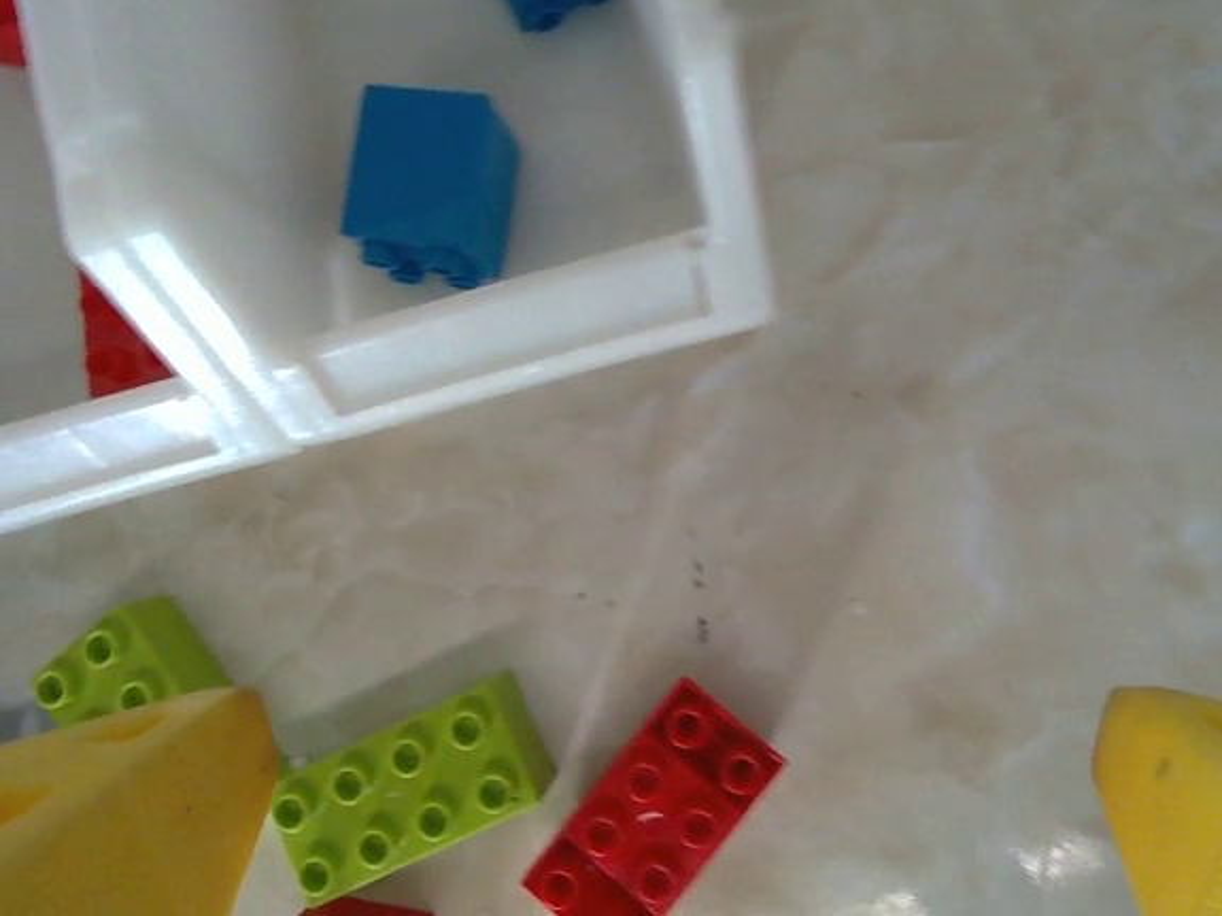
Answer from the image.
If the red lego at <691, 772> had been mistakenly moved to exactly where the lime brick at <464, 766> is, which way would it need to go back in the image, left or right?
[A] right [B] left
[A]

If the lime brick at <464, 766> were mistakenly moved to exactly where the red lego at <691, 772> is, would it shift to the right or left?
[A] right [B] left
[A]

